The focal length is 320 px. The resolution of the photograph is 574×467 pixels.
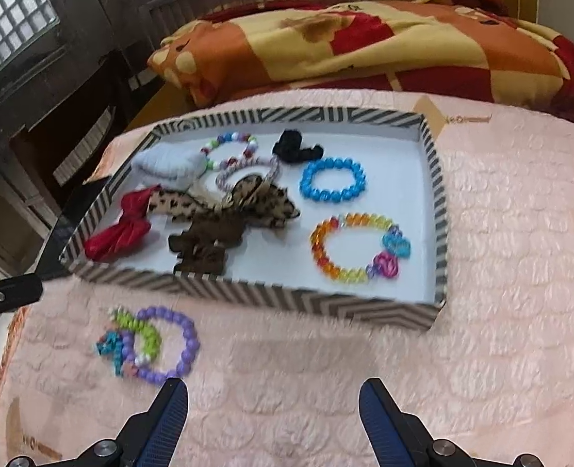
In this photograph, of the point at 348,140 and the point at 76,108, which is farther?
the point at 76,108

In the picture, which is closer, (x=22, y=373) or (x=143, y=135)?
(x=22, y=373)

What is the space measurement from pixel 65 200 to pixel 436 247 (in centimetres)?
55.6

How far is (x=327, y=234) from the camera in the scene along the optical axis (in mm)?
252

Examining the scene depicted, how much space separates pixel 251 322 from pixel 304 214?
4.09 inches

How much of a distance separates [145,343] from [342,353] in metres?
0.145

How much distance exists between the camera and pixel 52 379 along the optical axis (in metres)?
0.205

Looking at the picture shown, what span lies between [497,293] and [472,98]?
28.7 centimetres

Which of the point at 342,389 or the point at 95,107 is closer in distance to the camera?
the point at 342,389

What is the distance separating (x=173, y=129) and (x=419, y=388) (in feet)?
1.289

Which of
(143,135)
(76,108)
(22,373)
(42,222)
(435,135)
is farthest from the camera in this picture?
(42,222)

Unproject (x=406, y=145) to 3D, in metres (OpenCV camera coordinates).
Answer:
(0.127, -0.098, 0.317)

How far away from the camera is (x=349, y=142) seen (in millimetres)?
331

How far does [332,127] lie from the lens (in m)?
0.339

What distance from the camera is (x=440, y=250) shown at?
196 millimetres

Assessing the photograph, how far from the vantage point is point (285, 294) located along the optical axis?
0.625 feet

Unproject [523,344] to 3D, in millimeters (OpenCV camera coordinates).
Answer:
(169, 66, 169)

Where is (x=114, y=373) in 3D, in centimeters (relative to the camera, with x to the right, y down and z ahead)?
(-13.5, 10.3, 20.2)

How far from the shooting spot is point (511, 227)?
23.6 centimetres

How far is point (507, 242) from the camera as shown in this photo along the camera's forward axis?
0.225 meters

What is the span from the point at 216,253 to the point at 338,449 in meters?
0.162

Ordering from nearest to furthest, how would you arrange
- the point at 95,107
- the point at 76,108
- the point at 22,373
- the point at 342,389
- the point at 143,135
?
1. the point at 342,389
2. the point at 22,373
3. the point at 143,135
4. the point at 76,108
5. the point at 95,107

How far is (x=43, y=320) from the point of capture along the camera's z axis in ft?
0.816
